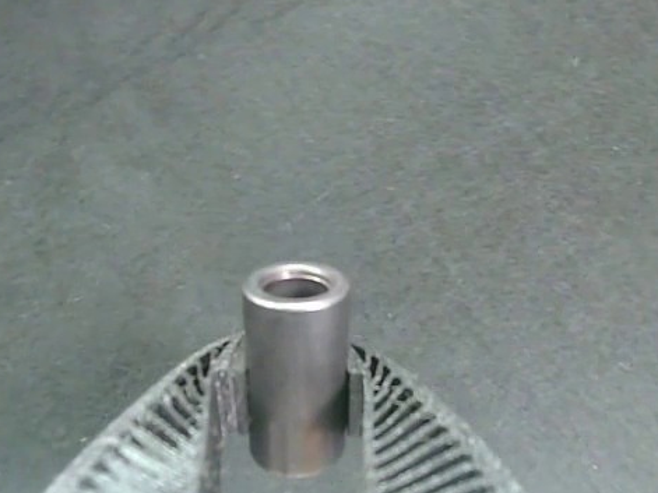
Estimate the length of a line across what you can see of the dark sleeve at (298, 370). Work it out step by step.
Physical size ≈ 1.9 cm
Edges: (247, 370), (347, 370)
Size in pixels = 347 − 247 = 100 px
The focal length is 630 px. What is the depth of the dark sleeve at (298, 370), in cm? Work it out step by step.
Depth = focal length × physical size ÷ size in pixels = 630 × 1.9 ÷ 100 = 12.0 cm
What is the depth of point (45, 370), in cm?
19.0
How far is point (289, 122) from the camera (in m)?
0.217
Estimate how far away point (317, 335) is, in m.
0.112
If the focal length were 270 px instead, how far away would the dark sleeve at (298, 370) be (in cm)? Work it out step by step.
Depth = focal length × physical size ÷ size in pixels = 270 × 1.9 ÷ 100 = 5.1 cm
